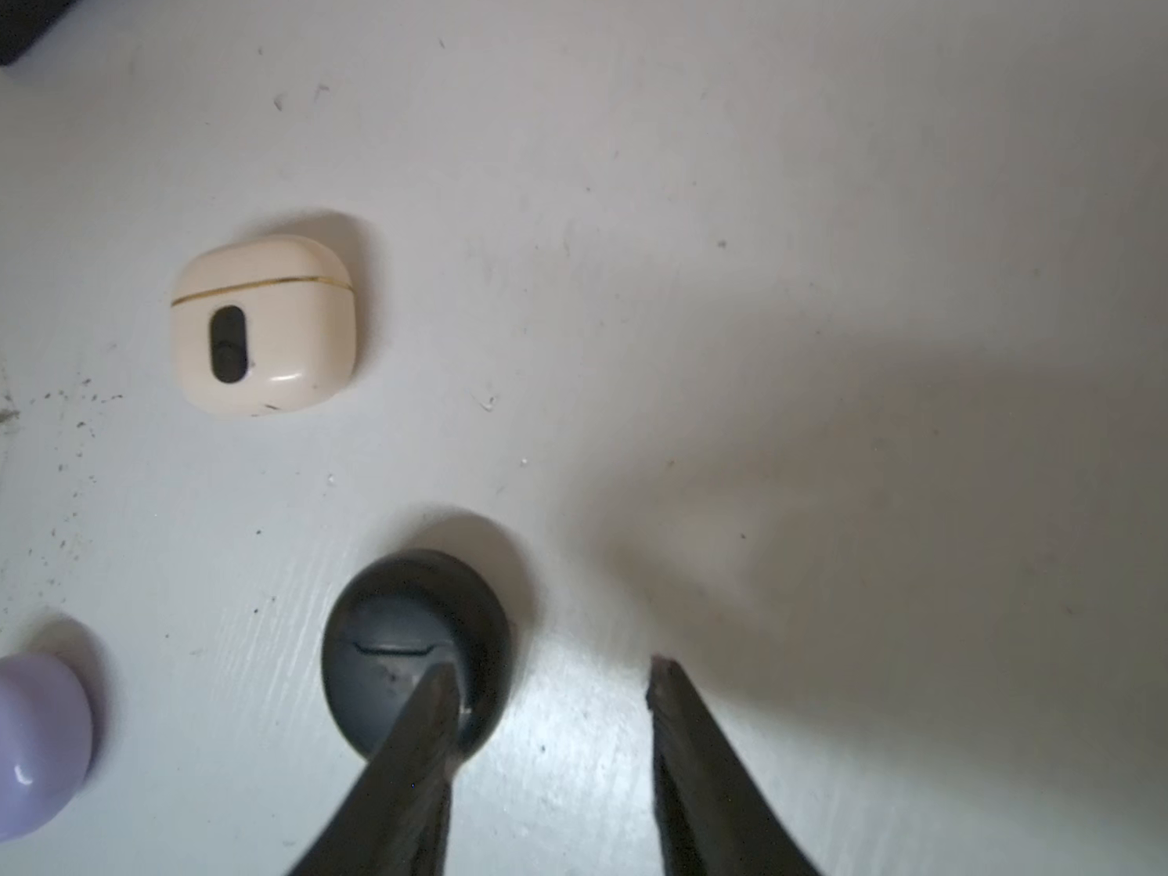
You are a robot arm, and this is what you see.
Q1. Would a 1.4 in gap between the fingers be too small for the white charging case at [264, 297]?
1) No
2) Yes
A1. 2)

Q2. Along the horizontal axis of the image, is the white charging case at [264, 297] left or right of the lilac earbud?
1) right
2) left
A2. 1)

Q3. The white charging case at [264, 297] doesn't move. Which direction in the frame, up or down, does the lilac earbud have to travel to reach it?
1) down
2) up
A3. 2)

